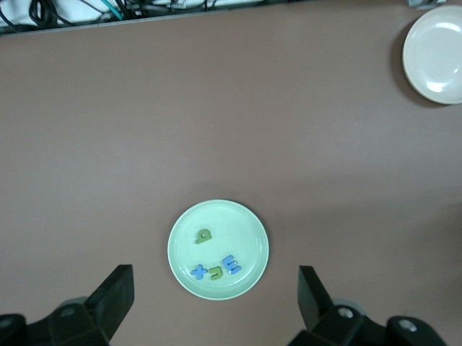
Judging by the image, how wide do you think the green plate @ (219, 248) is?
~8.0 inches.

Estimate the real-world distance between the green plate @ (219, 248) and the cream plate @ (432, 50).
~24.2 inches.

